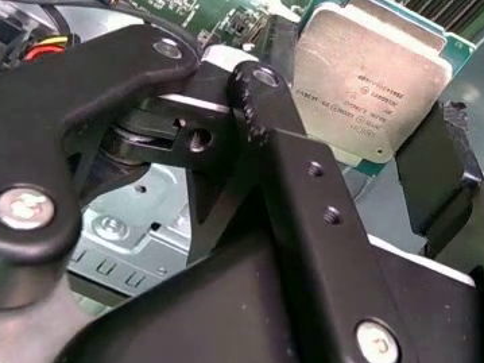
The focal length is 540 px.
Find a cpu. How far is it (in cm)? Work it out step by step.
Pixel: (372, 84)
Edges: (295, 42), (427, 113)
Size in the image = sqrt((427 - 295)**2 + (113 - 42)**2) = 150 px
Real size ~ 4.3 cm
Depth = focal length * real size / size in the image = 540 * 4.3 / 150 = 15.5 cm
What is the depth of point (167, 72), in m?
0.100
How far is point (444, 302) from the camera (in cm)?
8.6
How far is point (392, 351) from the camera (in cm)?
6.4
